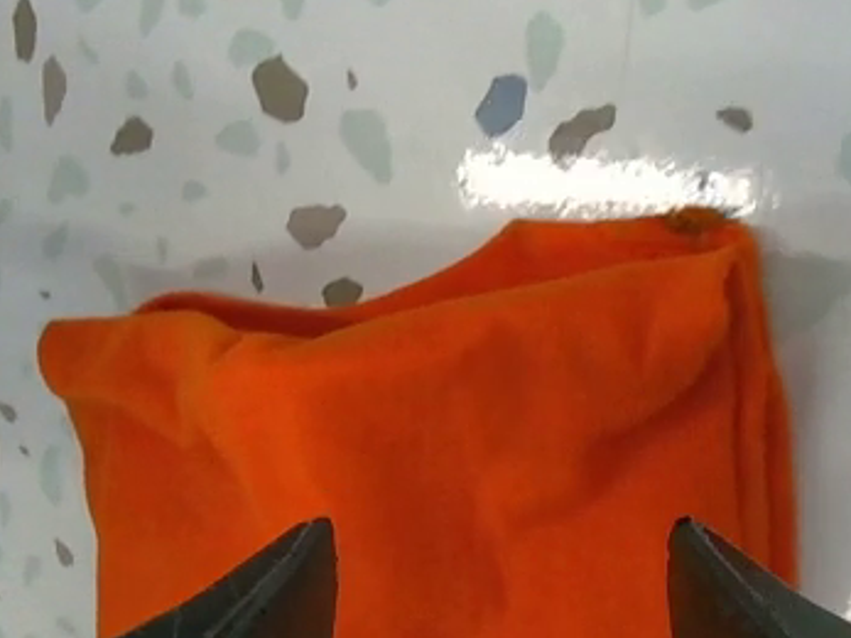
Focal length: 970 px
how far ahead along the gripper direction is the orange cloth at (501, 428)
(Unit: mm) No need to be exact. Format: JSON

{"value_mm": 49}

